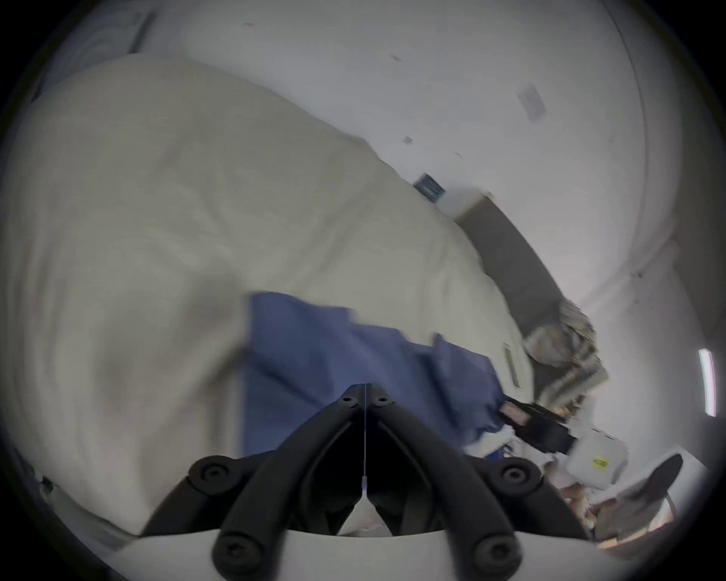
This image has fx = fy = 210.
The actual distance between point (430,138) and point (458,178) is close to 32 cm.
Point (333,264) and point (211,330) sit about 17 cm from each other.
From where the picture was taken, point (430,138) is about 91 cm away.
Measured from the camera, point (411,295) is 38 cm away.
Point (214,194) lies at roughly 19 cm from the camera.
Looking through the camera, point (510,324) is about 79 cm away.
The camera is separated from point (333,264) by 27 cm.
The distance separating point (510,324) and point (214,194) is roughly 103 cm.
